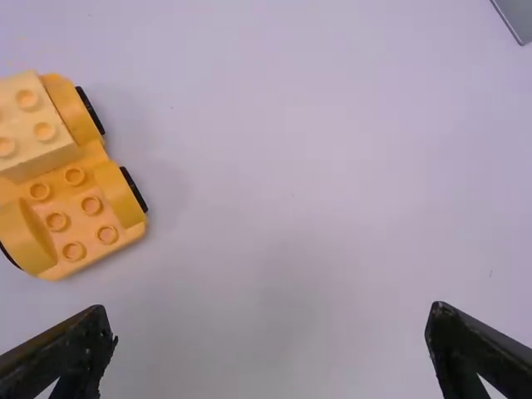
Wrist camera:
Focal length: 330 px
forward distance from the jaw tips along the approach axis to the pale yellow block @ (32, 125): 2.7 inches
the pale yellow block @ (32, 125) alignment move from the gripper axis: Left by 4.0 inches, then up by 1.7 inches
